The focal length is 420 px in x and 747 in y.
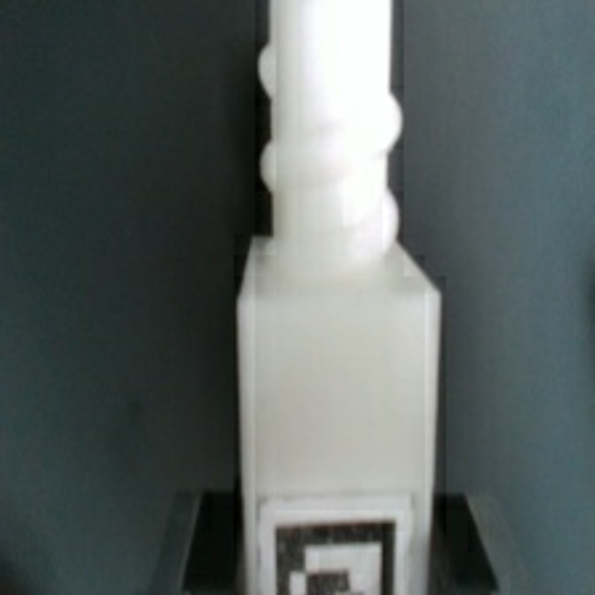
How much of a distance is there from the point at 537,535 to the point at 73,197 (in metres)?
0.119

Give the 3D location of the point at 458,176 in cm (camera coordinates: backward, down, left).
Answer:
(-9.3, -1.4, -3.5)

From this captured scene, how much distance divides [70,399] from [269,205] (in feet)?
0.170

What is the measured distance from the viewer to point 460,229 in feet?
0.311

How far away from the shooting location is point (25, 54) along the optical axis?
85 millimetres

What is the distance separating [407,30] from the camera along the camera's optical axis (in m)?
0.088

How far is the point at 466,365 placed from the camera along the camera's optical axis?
0.100m

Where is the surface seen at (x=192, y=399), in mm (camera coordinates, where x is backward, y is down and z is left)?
(-97, 14, 25)

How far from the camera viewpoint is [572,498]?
0.106 metres

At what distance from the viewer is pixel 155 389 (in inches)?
3.81

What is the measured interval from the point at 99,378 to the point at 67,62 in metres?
0.039

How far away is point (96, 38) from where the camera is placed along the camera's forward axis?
0.085 meters

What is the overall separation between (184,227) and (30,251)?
0.033m

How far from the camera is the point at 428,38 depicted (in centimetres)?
8.8

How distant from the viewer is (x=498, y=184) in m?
0.094

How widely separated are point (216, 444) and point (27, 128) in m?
0.055

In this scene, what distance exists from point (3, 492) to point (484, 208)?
4.61 inches

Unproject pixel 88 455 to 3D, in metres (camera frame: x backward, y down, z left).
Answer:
(-0.098, 0.021, 0.049)
